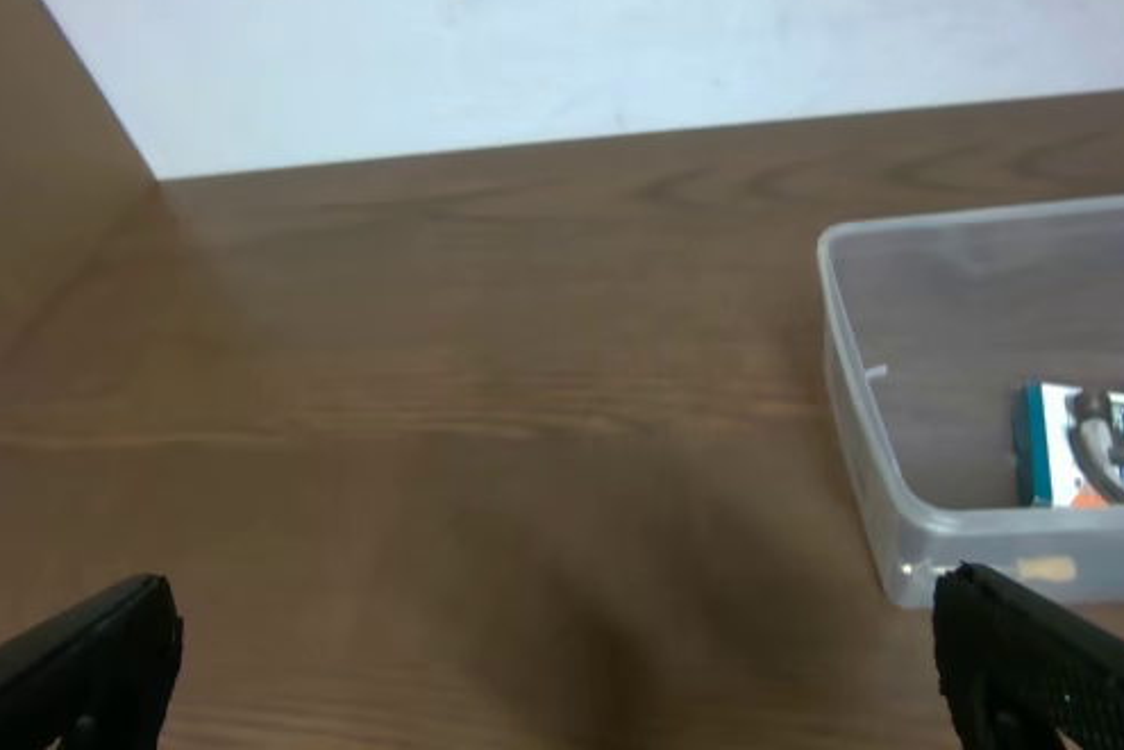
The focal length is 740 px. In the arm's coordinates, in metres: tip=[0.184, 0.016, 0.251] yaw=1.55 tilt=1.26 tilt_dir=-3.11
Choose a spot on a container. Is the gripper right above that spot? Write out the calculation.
Container: pixel (1077, 292)
Going straight down, the gripper lands: below the picture
Error right in the picture: about 0.259 m
Error up in the picture: about 0.281 m
Picture right, in the arm's axes = (cos(yaw), sin(yaw)) = (cos(1.55), sin(1.55)) = (0.021, 1.000)
Picture up, in the arm's axes = (-sin(yaw), cos(yaw)) = (-1.000, 0.021)
Move = error right * picture right + error up * picture up = 0.259 * (0.021, 1.000) + 0.281 * (-1.000, 0.021) = (-0.276, 0.265) m
New position = tip + move = (0.184, 0.016) + (-0.276, 0.265) = (-0.092, 0.281) m
Length of the move = sqrt((-0.276)^2 + 0.265^2) = 0.383 m
Lined up (within 0.02 m)? 0.383 >= 0.02, so no
